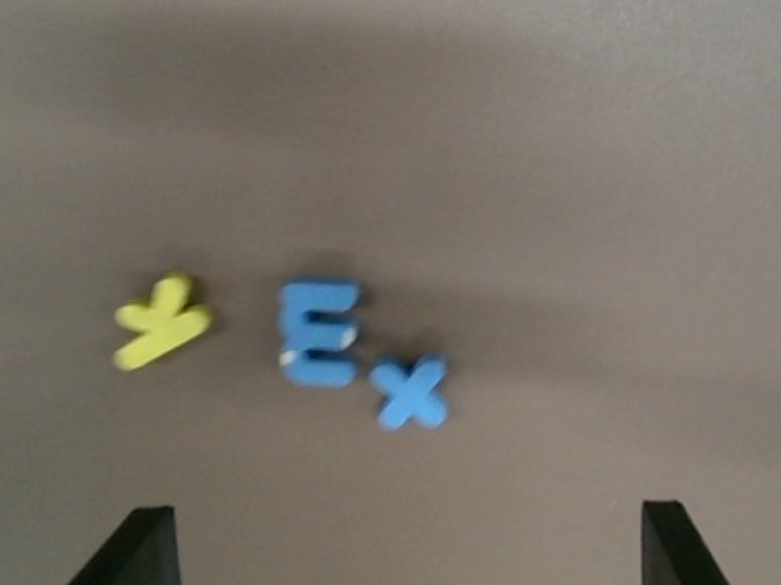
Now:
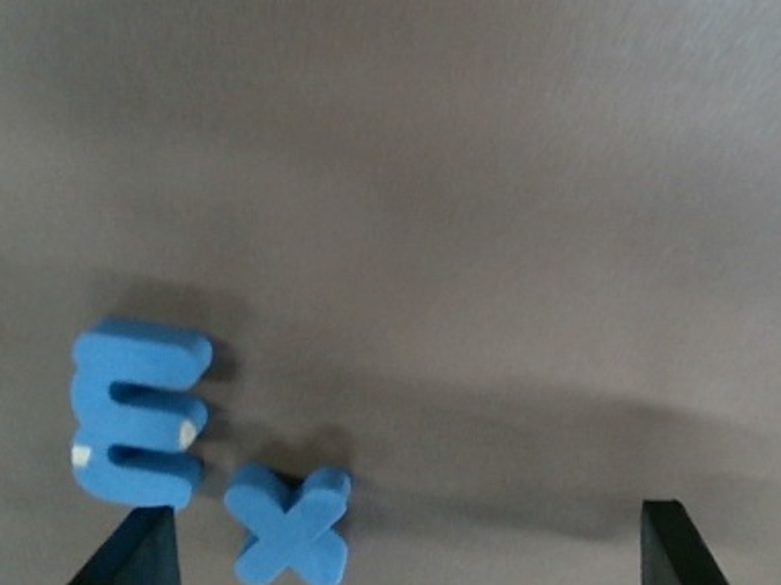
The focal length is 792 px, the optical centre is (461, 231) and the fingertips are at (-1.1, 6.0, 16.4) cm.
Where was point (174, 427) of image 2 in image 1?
[339, 335]
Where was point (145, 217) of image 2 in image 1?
[315, 213]
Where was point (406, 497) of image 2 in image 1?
[477, 367]
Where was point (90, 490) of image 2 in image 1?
[292, 378]
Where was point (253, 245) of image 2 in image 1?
[377, 225]
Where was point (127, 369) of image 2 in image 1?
[311, 304]
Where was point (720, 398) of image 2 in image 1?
[653, 289]
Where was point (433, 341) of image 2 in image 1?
[483, 271]
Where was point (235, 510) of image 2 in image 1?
[376, 383]
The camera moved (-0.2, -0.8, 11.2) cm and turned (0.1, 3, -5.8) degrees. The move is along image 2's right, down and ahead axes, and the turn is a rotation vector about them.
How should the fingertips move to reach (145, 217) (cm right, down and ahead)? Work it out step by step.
In image 1: (315, 213)
Lens distortion: small
Without the rotation = (315, 213) rotated by (-0.1, -3, 5.8) degrees = (274, 197)
Parallax in x = 274 - 145 = 129 px
Pixels from centre = 274 - 461 = -187 px
Depth = (focal length × move right - pixels from centre × move ahead) / parallax = (792 × (-0.2) - (-187) × 11.2) / 129 = (-158.4 - (-2094.4)) / 129 = 1936 / 129 = 15.0 cm
Right of the camera = (x - centre x) × depth / focal length = (145 - 461) × 15.0 / 792 = -6.0 cm
Down from the camera = (y - centre y) × depth / focal length = (217 - 231) × 15.0 / 792 = -0.3 cm
From the fingertips = (right, down, depth) - fingertips = (-6.0, -0.3, 15.0) - (-1.1, 6.0, 16.4) = (-4.9, -6.3, -1.4) cm
Between the fingers? no
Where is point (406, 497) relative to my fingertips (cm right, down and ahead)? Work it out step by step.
In image 1: (477, 367)
Lens distortion: small
Without the rotation = (477, 367) rotated by (-0.1, -3, 5.8) degrees = (422, 367)
Parallax in y = 367 - 497 = -130 px
Pixels from centre = 367 - 231 = 136 px
Depth = (focal length × move down - pixels from centre × move ahead) / parallax = (792 × (-0.8) - 136 × 11.2) / (-130) = (-633.6 - 1523.2) / (-130) = -2156.8 / (-130) = 16.6 cm
Right of the camera = (x - centre x) × depth / focal length = (406 - 461) × 16.6 / 792 = -1.2 cm
Down from the camera = (y - centre y) × depth / focal length = (497 - 231) × 16.6 / 792 = 5.6 cm
From the fingertips = (right, down, depth) - fingertips = (-1.2, 5.6, 16.6) - (-1.1, 6.0, 16.4) = (-0.1, -0.4, 0.2) cm
Between the fingers? yes
